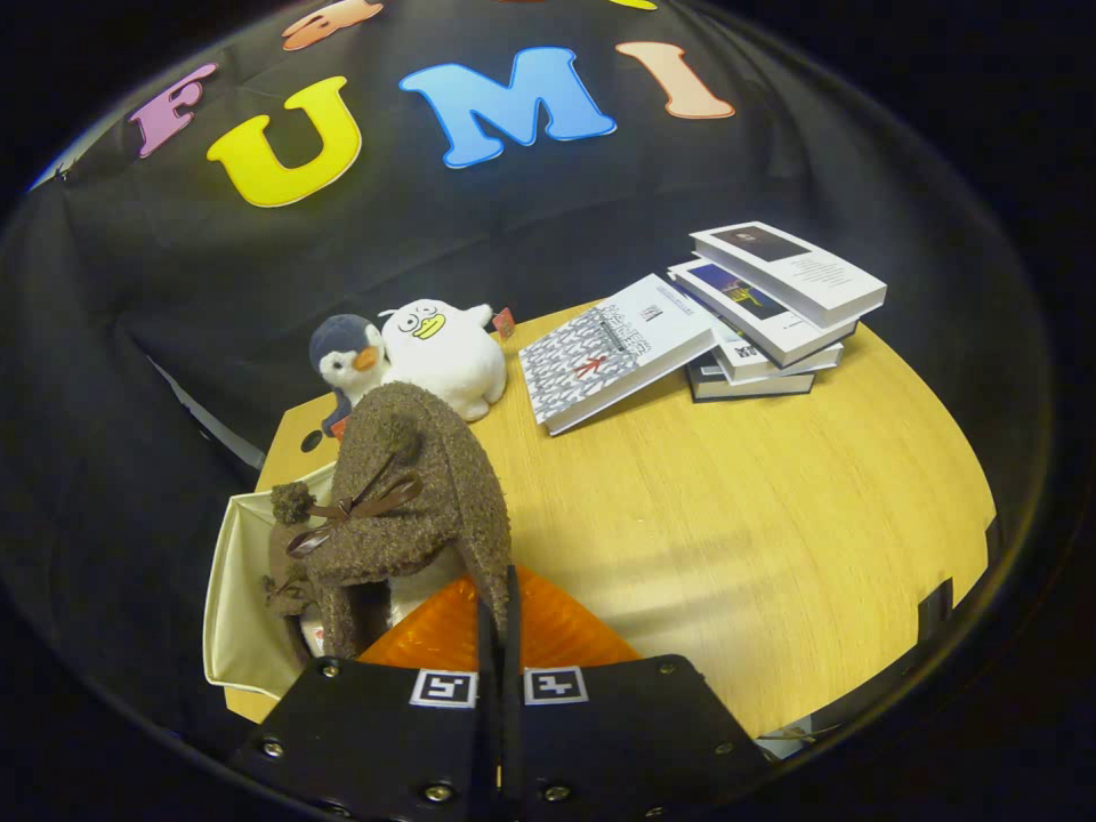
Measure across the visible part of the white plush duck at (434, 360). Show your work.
Physical size: about 15.7 cm
Opposite edges: (388, 360), (504, 360)
Size in the image = 504 - 388 = 116 px
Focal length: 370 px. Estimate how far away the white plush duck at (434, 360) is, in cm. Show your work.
Depth = focal length * physical size / size in the image = 370 * 15.7 / 116 = 50.1 cm
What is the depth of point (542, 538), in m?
0.383
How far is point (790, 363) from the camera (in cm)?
31.8
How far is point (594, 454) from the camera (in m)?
0.424
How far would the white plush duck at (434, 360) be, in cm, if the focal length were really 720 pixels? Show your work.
Depth = focal length * physical size / size in the image = 720 * 15.7 / 116 = 97.4 cm
